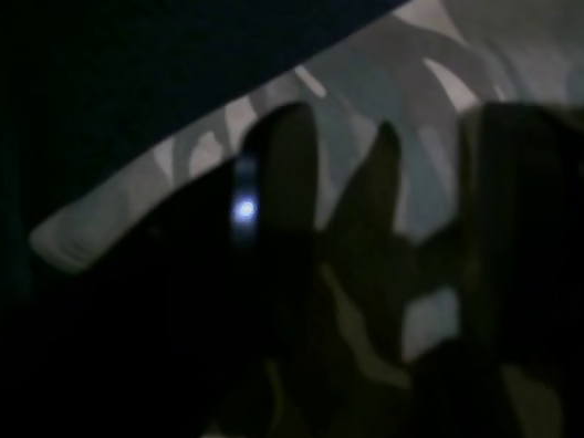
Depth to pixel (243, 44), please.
0.208 m
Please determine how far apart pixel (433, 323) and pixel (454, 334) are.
0.007 m
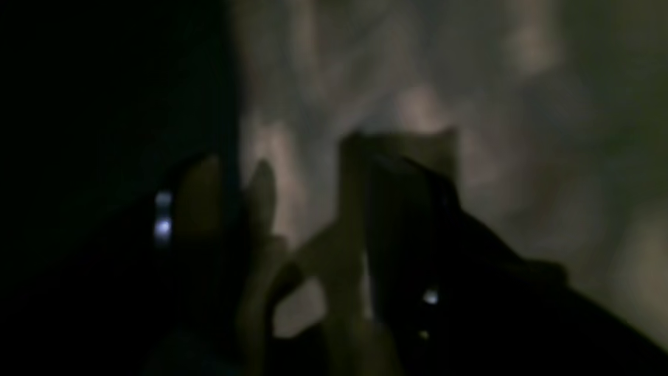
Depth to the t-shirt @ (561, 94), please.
0.110 m
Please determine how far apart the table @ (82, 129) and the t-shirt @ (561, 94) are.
0.235 m
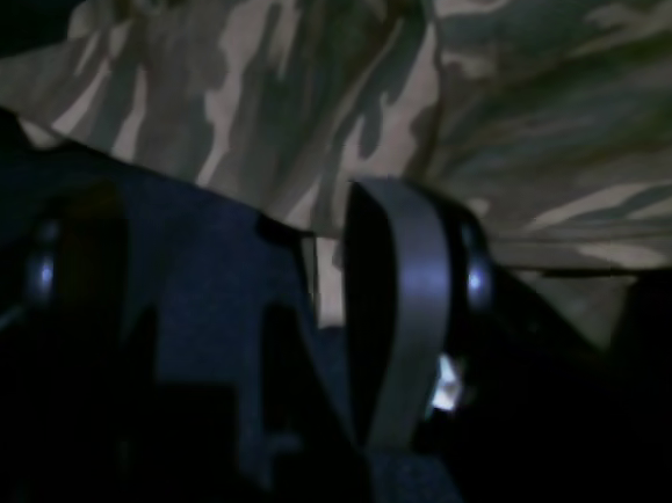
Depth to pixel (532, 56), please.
0.258 m
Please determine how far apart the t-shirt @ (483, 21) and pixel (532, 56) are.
0.023 m
